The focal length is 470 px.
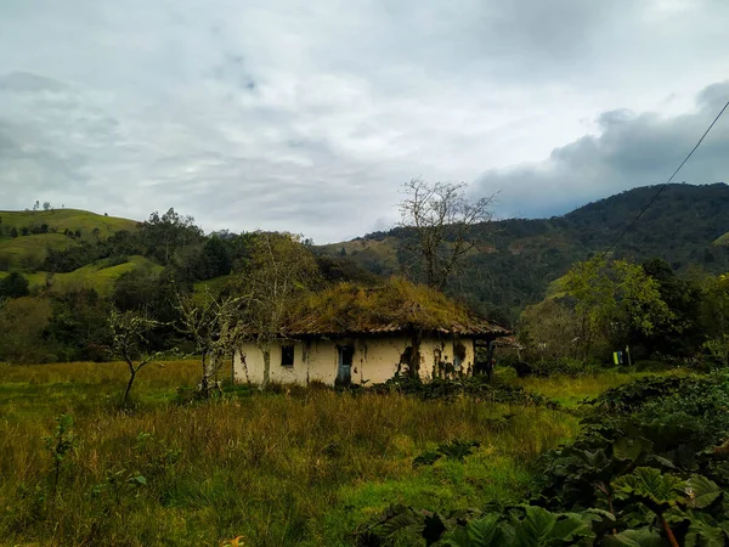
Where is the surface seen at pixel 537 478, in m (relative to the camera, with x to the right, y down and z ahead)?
(1.90, 2.24, 5.20)

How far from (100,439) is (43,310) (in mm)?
38708

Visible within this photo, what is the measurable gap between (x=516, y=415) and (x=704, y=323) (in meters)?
27.6

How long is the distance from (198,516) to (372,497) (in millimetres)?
1933

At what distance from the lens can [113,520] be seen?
15.1 ft

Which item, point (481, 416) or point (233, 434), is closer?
point (233, 434)

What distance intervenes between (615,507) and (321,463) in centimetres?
495

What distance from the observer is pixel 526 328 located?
3788 cm

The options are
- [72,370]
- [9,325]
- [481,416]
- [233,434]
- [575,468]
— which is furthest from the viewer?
[9,325]

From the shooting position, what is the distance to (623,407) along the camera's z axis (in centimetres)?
1023

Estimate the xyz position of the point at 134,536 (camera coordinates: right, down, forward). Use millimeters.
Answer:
(-2138, 2442, 4410)

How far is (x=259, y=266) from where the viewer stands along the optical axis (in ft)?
82.8

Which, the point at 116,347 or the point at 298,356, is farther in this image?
the point at 298,356

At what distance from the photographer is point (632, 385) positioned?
10.9 m

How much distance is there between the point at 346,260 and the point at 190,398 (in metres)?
36.3

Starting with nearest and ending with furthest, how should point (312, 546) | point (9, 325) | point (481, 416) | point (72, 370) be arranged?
point (312, 546) < point (481, 416) < point (72, 370) < point (9, 325)

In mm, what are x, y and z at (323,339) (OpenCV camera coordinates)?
(-1517, 2468, 17703)

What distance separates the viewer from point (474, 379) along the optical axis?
14188mm

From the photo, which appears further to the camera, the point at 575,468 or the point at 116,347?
the point at 116,347

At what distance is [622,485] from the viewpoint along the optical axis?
1.82 metres

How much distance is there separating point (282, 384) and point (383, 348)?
4118 millimetres

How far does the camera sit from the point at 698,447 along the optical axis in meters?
2.85

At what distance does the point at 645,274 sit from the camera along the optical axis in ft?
108
